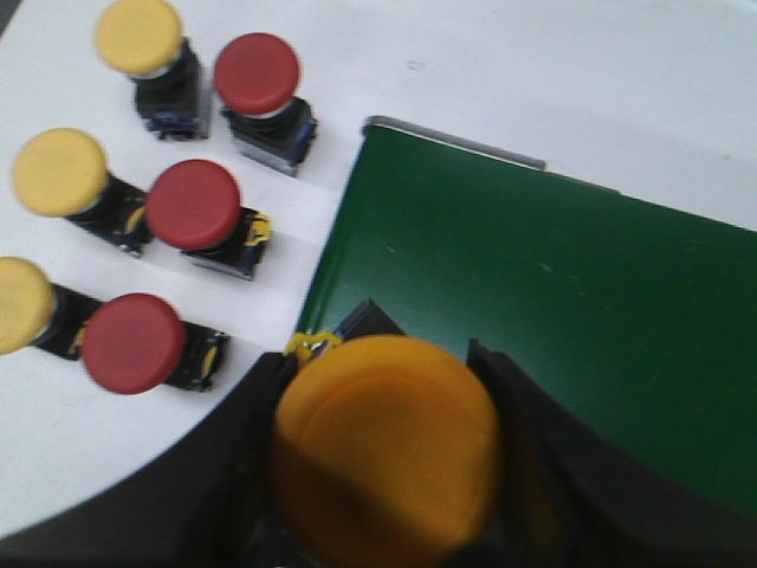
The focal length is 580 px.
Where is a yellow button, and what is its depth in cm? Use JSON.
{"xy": [385, 444], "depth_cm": 9.3}
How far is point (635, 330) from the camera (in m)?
0.230
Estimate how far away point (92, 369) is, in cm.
22.0
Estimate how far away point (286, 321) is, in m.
0.298
